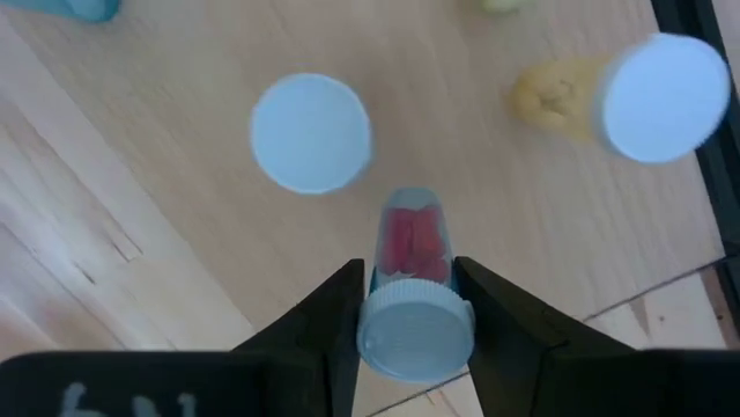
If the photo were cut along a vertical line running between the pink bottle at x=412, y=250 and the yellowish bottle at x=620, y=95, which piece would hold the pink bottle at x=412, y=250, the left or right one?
left
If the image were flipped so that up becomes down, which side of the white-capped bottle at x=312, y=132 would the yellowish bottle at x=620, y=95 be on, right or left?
right
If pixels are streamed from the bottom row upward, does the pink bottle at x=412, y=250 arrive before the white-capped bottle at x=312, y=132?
yes
